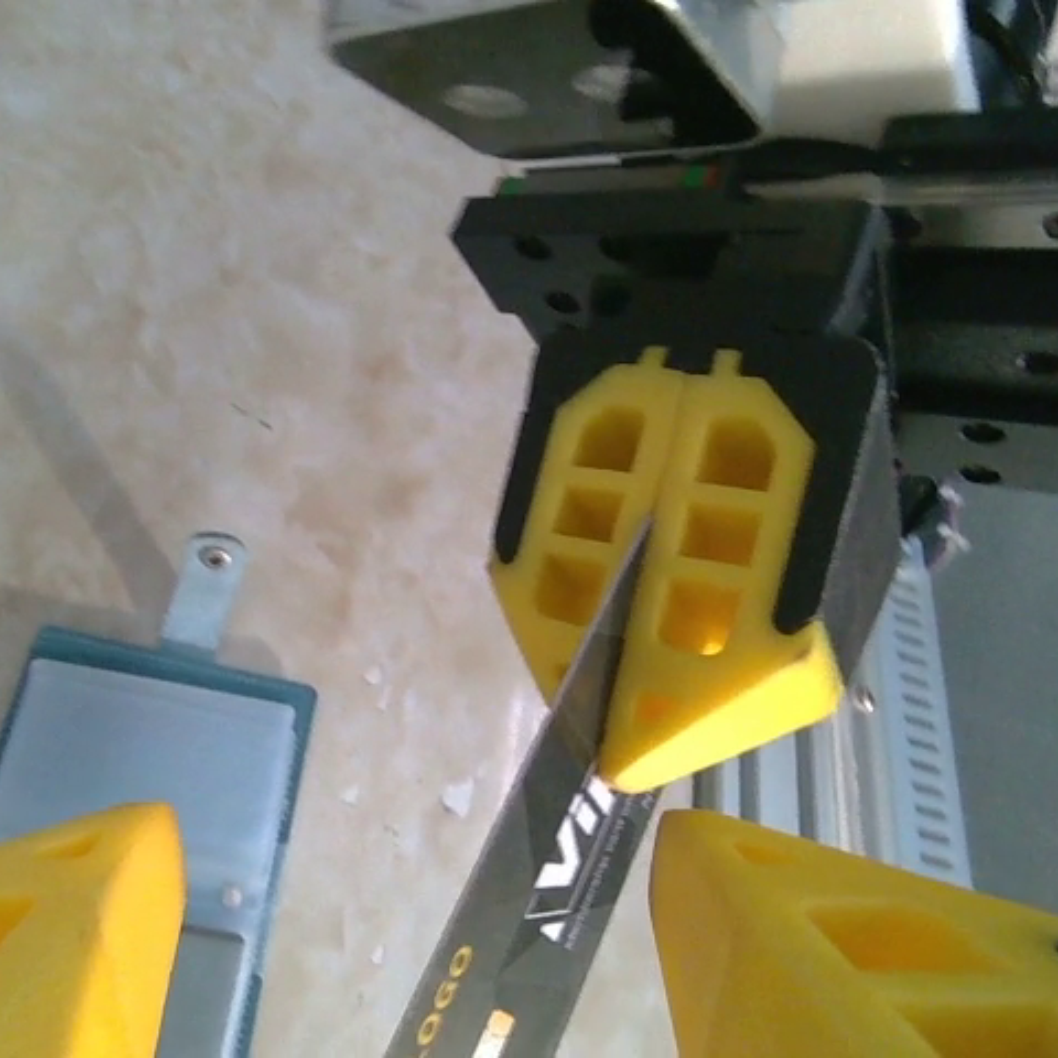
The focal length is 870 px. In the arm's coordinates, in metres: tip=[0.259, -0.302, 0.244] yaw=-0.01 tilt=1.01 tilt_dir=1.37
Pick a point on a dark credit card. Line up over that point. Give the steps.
Dark credit card: at (541, 893)
Going straight down, the gripper lands at: (212, 968)
Gap right in the image ≈ 0.027 m
Gap up in the image ≈ 0.000 m
Image right, in the arm's axes = (cos(yaw), sin(yaw)) = (cos(-0.01), sin(-0.01)) = (1.000, -0.010)
Image up, in the arm's axes = (-sin(yaw), cos(yaw)) = (0.010, 1.000)
Move = gap right · image right + gap up · image up = 0.027 · (1.000, -0.010) + 0.000 · (0.010, 1.000) = (0.027, 0.000) m
New position = tip + move = (0.259, -0.302) + (0.027, 0.000) = (0.286, -0.302) m
Distance to move = √(0.027² + 0.000²) = 0.027 m
Already lined up (within 0.02 m)? 0.027 ≥ 0.02, so no
